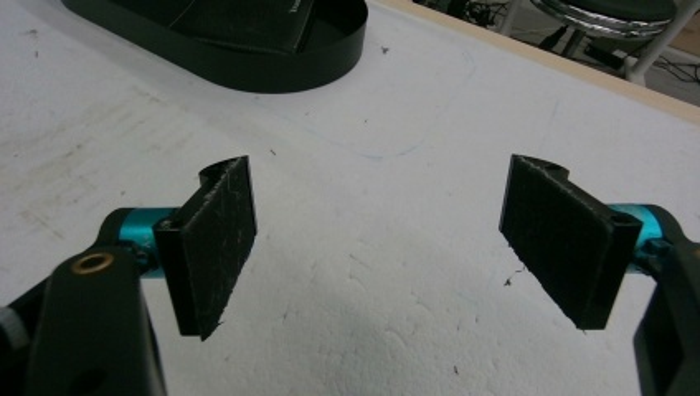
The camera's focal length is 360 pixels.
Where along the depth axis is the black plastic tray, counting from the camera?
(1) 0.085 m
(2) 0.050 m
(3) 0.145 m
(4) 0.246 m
(4) 0.246 m
